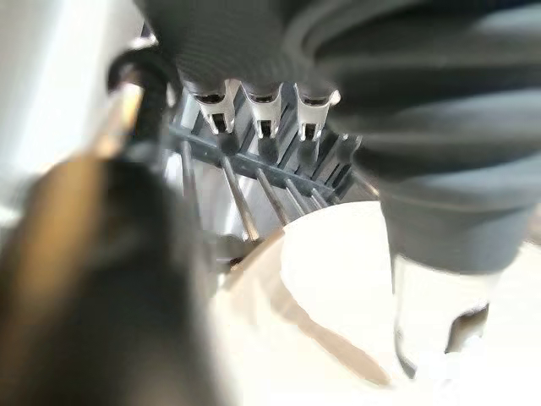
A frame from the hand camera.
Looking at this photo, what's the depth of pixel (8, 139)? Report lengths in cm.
It's roughly 19.5cm from the lens.

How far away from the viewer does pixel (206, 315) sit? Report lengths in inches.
It's roughly 2.5in from the lens.

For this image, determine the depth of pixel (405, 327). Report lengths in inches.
Estimated at 3.2in.

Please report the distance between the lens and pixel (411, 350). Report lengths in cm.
I'd say 8.3cm.

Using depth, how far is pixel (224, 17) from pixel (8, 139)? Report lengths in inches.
About 9.3in.

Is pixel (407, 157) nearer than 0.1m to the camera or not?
Yes

